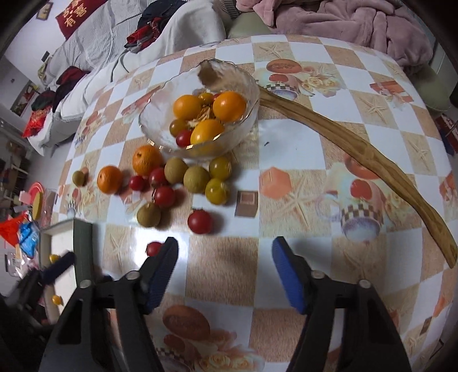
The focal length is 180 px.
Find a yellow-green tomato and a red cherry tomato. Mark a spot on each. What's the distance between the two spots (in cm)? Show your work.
Yellow-green tomato: pixel (217, 190), depth ≈ 15.1 cm
Red cherry tomato: pixel (199, 220), depth ≈ 14.7 cm
Difference across the image ≈ 2.9 cm
Depth difference = 15.1 - 14.7 = 0.4 cm
Total distance = √(difference across the image² + depth difference²) = √(2.9² + 0.4²) = 2.9 cm
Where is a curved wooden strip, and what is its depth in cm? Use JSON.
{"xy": [350, 142], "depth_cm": 14.0}
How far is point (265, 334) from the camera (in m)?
0.120
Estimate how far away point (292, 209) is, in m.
0.148
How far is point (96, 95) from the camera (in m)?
0.343
